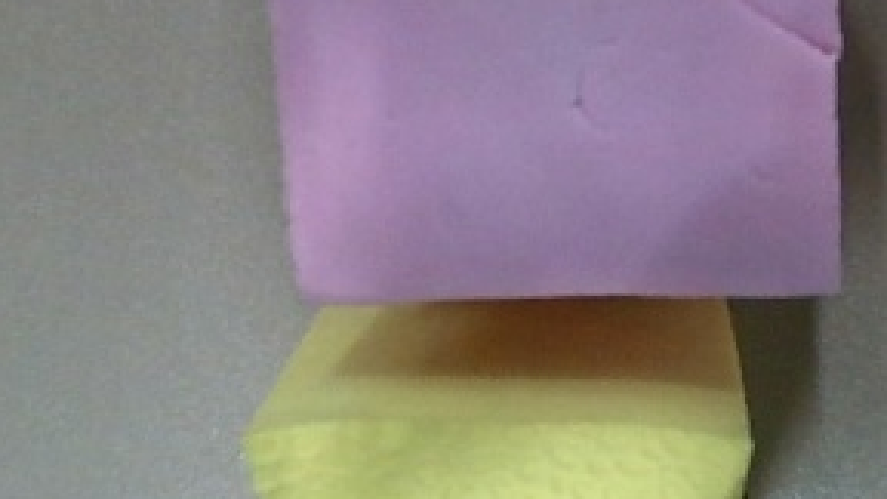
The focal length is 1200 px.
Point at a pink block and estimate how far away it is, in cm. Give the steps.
Pixel: (555, 10)
Opposite edges: (274, 55), (837, 23)
Span in the image = √((837 − 274)² + (55 − 23)²) = 564 px
Physical span ≈ 6.4 cm
Depth = focal length × physical span / span in the image = 1200 × 6.4 / 564 = 13.6 cm
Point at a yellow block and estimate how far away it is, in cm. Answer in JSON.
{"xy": [500, 482], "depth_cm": 13.8}
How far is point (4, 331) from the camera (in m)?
0.202
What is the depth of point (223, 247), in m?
0.198
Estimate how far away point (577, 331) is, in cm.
15.9
